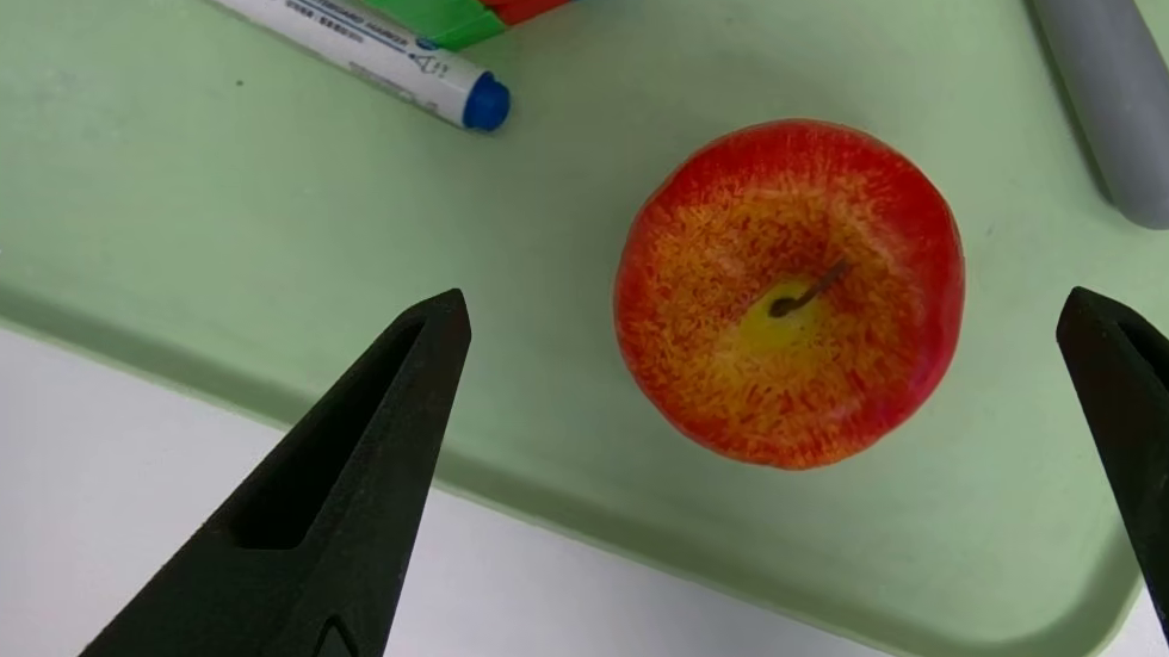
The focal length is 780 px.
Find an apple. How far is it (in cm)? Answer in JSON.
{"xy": [791, 266], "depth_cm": 15.4}
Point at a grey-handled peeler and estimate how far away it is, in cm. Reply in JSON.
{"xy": [1131, 111], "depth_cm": 19.4}
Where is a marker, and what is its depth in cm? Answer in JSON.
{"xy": [351, 36], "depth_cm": 19.5}
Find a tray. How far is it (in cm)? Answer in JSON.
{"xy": [197, 206], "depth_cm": 22.0}
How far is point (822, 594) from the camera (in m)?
0.237
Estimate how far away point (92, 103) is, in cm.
21.5
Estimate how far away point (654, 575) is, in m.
0.237
